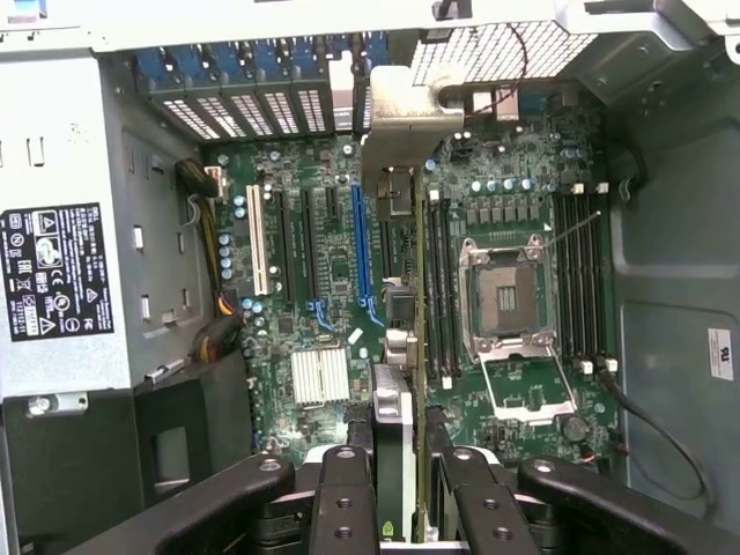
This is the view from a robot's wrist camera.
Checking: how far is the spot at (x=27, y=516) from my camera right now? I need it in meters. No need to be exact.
0.23 m.
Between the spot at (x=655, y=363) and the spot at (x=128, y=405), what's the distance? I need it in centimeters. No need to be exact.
35 cm.
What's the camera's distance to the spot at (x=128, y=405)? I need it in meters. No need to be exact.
0.22 m.
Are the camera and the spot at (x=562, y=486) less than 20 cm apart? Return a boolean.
True
